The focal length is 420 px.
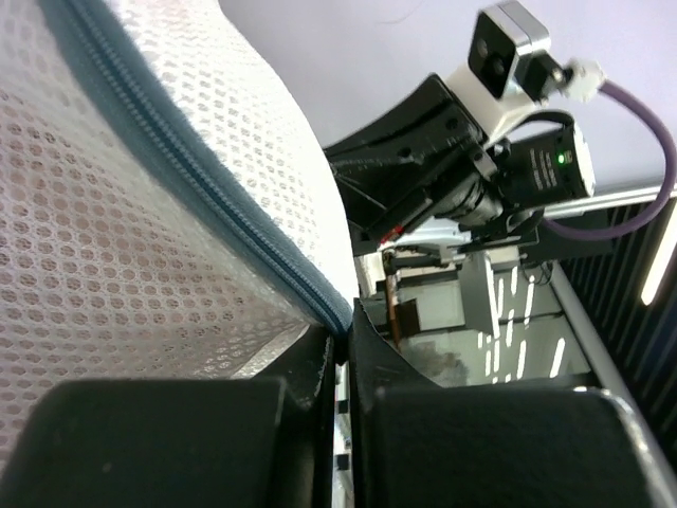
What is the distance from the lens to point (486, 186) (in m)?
0.318

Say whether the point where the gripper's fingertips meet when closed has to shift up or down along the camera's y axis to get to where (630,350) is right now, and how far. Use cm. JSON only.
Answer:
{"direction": "down", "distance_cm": 68.8}

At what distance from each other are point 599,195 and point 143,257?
2.898 feet

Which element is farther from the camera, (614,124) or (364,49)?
(614,124)

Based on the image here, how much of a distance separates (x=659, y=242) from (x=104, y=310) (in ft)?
10.659

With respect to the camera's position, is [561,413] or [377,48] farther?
[377,48]

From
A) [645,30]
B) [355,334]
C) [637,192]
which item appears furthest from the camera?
[637,192]

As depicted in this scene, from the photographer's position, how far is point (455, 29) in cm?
64.2

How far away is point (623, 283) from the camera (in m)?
3.017

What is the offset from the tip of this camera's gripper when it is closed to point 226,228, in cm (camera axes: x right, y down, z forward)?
(-2.6, -2.5, -5.3)

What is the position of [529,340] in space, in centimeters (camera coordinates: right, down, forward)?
(166.2, 75.7, 370.3)

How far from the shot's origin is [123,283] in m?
0.139

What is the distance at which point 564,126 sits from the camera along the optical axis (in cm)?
29.4

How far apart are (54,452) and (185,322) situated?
116mm

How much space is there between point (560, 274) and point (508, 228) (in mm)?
3721

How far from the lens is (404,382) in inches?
2.99

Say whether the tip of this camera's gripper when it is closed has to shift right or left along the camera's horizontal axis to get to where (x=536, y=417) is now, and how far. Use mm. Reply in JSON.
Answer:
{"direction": "right", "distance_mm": 17}

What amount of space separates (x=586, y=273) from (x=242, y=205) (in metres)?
3.961

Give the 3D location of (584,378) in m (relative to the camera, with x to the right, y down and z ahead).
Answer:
(1.987, 1.013, 3.397)

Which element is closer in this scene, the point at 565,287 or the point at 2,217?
the point at 2,217

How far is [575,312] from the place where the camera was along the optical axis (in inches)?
137.69

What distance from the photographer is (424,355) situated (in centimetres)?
368.5

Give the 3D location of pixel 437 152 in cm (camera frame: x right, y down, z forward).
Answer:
(5.7, -6.3, 25.4)

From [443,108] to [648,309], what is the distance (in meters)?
3.266

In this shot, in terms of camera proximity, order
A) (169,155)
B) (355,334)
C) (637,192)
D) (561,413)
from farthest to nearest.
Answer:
(637,192), (355,334), (169,155), (561,413)

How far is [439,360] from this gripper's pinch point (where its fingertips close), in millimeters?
3736

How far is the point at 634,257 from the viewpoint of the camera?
286.7 cm
